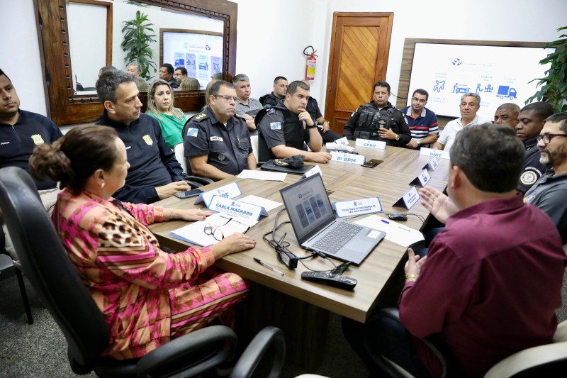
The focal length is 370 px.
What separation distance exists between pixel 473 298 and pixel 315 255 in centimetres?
59

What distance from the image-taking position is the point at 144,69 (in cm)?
358

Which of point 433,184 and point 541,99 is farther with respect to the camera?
point 541,99

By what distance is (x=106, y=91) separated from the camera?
215 centimetres

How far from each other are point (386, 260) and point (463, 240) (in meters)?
0.48

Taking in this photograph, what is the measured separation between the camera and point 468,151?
105 centimetres

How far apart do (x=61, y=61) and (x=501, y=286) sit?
3.13 meters

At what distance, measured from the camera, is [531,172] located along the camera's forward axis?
235cm

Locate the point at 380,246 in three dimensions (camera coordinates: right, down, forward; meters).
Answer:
(0.40, 0.24, 1.52)

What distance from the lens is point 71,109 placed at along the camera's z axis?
114 inches

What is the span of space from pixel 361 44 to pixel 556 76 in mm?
2703

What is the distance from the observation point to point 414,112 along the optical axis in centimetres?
468

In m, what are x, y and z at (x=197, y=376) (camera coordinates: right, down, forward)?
(-0.26, 0.56, 1.10)

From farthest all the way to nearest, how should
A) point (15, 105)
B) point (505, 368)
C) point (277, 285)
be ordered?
point (15, 105)
point (277, 285)
point (505, 368)

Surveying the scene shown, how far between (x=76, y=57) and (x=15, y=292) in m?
1.79

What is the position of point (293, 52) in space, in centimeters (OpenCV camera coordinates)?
(16, -217, 585)

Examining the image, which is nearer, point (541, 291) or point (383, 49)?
point (541, 291)

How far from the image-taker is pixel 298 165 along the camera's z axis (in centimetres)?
258

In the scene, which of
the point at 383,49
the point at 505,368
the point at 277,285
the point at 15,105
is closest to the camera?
the point at 505,368

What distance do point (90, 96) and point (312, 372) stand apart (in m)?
2.68

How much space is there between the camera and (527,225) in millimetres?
972

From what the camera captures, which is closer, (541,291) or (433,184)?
(541,291)

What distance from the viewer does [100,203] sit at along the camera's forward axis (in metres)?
1.12
